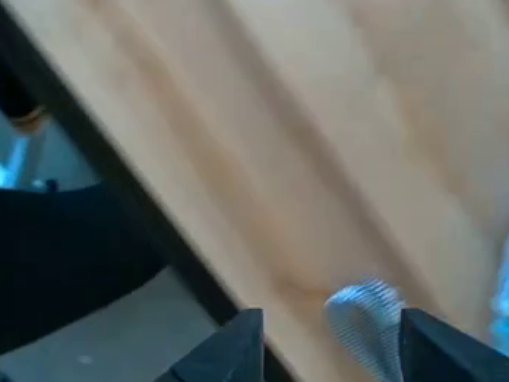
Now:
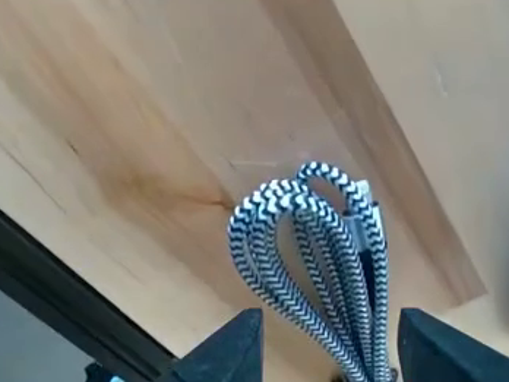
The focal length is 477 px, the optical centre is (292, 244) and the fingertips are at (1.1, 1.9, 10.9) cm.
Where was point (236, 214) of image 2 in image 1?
[331, 299]
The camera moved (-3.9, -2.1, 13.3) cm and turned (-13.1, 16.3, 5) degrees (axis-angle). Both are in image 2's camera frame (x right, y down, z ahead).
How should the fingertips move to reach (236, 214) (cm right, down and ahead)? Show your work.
Match in image 1: (331, 299)
Lens distortion: small
With the camera's turn undone = (331, 299) rotated by (13.1, -16.3, -5) degrees = (193, 191)
Shift in x = 193 - 236 = -43 px
Pixels from centre = 193 - 292 = -99 px
Depth = (focal length * move right - pixels from centre * move ahead) / shift = (477 * (-3.9) - (-99) * 13.3) / (-43) = (-1860.3 - (-1316.7)) / (-43) = -543.6 / (-43) = 12.6 cm
Right of the camera = (x - centre x) * depth / focal length = (236 - 292) * 12.6 / 477 = -1.5 cm
Down from the camera = (y - centre y) * depth / focal length = (214 - 244) * 12.6 / 477 = -0.8 cm
From the fingertips = (right, down, depth) - fingertips = (-1.5, -0.8, 12.6) - (1.1, 1.9, 10.9) = (-2.6, -2.7, 1.7) cm
Between the fingers? no
